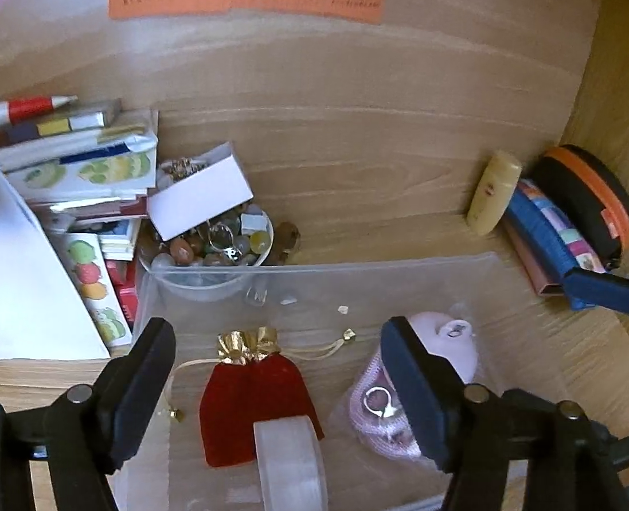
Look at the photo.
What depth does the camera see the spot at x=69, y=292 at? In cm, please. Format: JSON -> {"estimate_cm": 17.7}
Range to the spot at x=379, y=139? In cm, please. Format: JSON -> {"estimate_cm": 31.9}
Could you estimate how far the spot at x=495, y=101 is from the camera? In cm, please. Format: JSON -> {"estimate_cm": 32.2}
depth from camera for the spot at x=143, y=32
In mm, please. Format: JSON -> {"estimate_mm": 191}
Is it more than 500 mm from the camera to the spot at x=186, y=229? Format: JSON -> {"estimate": false}
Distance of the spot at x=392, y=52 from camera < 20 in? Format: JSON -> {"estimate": true}
